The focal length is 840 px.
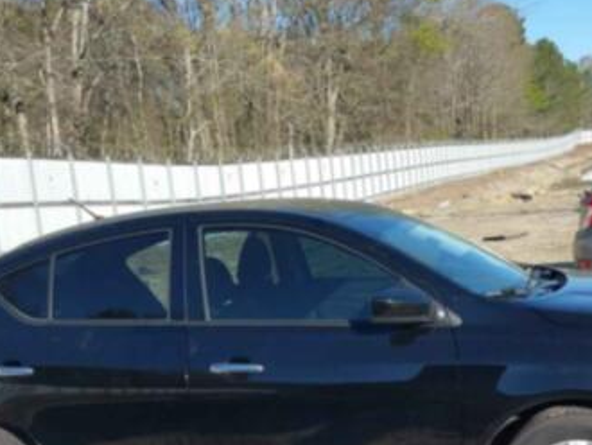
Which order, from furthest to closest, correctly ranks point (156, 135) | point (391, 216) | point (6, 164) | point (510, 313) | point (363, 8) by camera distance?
point (363, 8)
point (156, 135)
point (6, 164)
point (391, 216)
point (510, 313)

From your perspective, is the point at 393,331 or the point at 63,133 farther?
the point at 63,133

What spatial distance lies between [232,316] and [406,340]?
2.73 feet

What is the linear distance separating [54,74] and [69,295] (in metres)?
24.9

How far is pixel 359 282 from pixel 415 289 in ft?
0.90

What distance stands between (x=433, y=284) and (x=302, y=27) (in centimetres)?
4311

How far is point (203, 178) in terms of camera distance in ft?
81.9

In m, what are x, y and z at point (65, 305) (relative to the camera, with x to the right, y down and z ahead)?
(-1.13, 0.41, 4.16)

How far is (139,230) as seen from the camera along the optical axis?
4189 millimetres

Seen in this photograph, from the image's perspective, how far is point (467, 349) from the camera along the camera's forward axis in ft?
11.7

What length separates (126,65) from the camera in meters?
34.3

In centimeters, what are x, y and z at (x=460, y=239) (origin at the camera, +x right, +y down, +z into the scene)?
(92, 10, 468)

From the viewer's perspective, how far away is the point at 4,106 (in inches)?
1071

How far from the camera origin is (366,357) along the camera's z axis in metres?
3.66

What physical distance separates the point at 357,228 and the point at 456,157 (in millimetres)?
47270

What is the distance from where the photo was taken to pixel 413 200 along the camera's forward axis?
34622mm

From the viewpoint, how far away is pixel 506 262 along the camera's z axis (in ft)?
15.1

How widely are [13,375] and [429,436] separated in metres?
2.01

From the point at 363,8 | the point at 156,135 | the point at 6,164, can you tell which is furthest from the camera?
the point at 363,8

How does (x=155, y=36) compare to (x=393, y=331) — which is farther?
(x=155, y=36)

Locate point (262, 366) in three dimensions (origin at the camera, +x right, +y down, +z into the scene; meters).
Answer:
(-0.15, 0.65, 3.75)

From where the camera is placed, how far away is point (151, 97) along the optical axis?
35.3 m

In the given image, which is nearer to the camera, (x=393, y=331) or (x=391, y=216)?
(x=393, y=331)
